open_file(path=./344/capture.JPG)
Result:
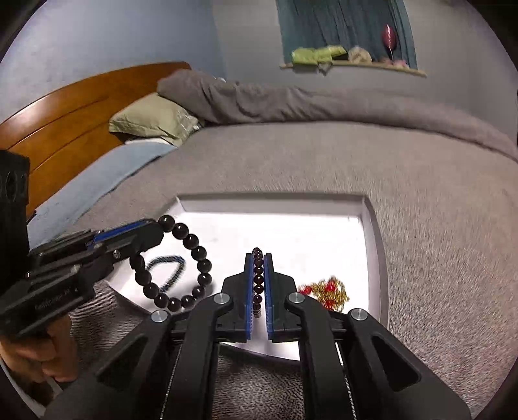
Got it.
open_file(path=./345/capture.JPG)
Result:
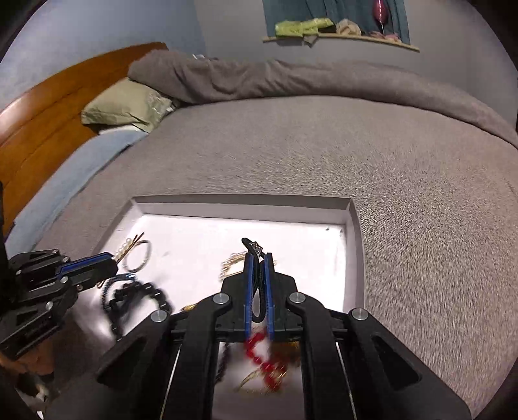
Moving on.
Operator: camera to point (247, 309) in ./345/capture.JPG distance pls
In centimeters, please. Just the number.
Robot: 7.5
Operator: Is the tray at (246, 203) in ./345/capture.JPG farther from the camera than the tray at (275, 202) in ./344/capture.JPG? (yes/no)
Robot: No.
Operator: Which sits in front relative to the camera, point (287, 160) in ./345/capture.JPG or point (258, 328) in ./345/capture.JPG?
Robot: point (258, 328) in ./345/capture.JPG
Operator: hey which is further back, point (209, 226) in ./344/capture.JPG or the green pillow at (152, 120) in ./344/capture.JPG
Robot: green pillow at (152, 120) in ./344/capture.JPG
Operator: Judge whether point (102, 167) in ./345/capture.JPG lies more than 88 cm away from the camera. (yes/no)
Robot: No.
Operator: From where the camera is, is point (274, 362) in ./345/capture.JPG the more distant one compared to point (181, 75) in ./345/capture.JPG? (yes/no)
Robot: No.
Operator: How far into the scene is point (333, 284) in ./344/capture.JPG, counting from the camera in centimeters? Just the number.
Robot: 16.8
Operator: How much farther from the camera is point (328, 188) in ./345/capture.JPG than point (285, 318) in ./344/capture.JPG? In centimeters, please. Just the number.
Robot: 16.5
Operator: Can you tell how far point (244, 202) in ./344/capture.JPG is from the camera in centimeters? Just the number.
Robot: 28.2
